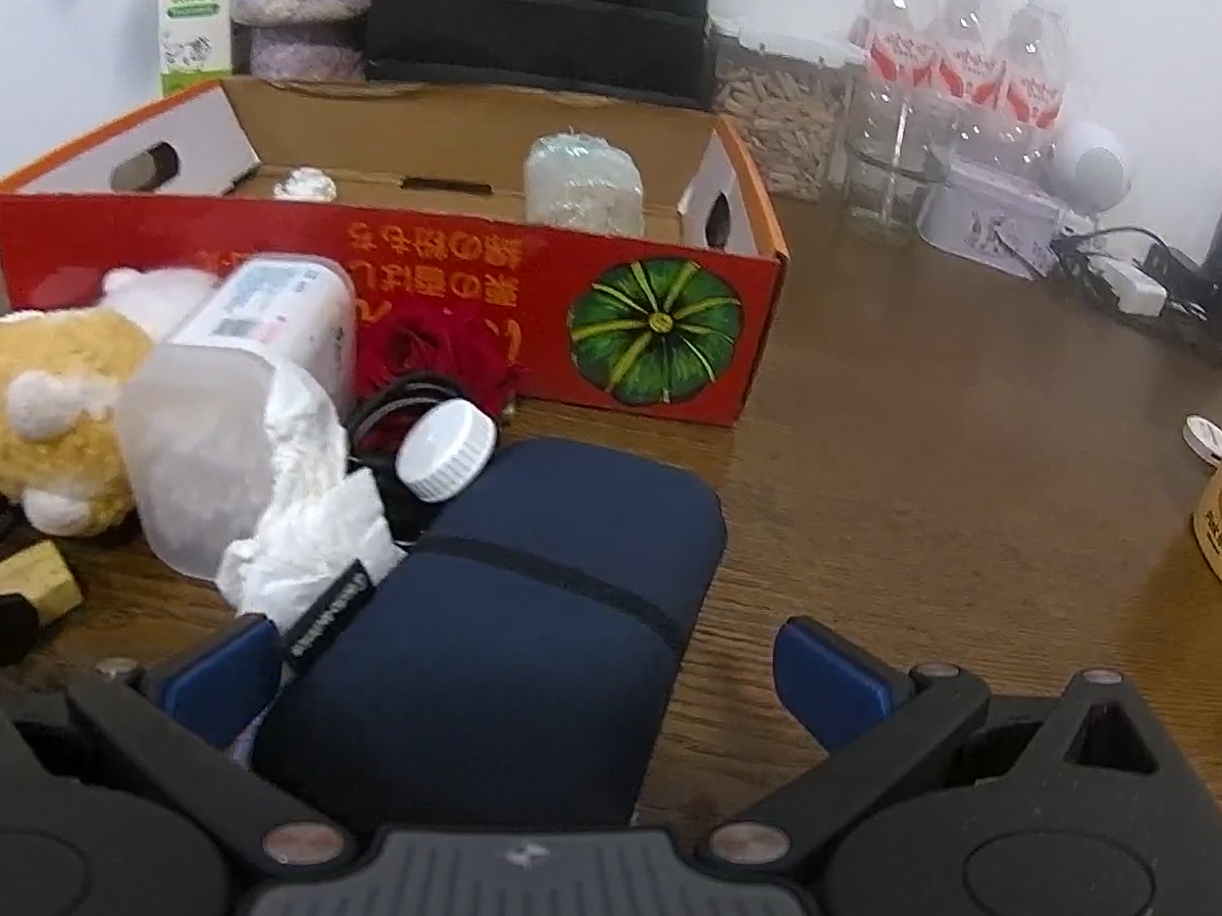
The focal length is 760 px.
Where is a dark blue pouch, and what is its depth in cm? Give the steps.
Location: (529, 624)
Endpoints: (367, 597), (668, 701)
Span in pixels = √((668 − 367)² + (701 − 597)²) = 318 px
Actual span ≈ 6.7 cm
Depth = focal length × actual span ÷ span in pixels = 760 × 6.7 ÷ 318 = 16.0 cm
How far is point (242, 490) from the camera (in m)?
0.18
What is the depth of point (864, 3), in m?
0.50
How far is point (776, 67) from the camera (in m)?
0.48
